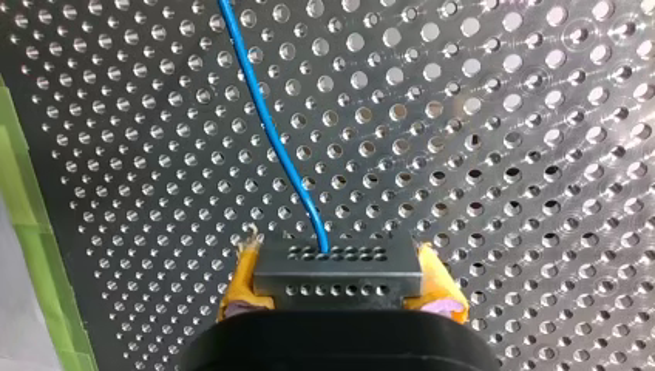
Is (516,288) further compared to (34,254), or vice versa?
(34,254)

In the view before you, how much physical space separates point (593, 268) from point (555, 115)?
0.307ft

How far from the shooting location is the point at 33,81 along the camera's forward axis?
0.321 m

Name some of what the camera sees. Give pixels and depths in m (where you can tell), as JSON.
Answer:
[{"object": "black connector", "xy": [337, 297], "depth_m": 0.113}, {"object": "blue cable", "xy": [274, 132]}]

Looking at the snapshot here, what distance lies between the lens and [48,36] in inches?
11.98

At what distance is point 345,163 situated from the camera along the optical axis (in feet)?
0.927

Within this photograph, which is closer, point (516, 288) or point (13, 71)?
point (516, 288)

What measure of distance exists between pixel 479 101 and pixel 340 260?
0.548ft

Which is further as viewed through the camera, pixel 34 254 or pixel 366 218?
pixel 34 254

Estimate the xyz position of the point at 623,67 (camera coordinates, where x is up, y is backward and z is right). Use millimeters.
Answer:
(64, -227, 143)

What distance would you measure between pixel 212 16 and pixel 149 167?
0.374 feet

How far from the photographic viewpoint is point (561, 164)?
0.250 metres

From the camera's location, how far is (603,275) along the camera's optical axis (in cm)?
26.7

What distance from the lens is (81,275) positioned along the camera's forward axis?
380 mm

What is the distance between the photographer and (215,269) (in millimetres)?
341

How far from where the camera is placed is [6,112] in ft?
1.104

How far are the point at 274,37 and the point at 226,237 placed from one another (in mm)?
140

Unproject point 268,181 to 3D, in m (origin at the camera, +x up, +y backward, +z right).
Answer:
(0.011, -0.301, -0.040)
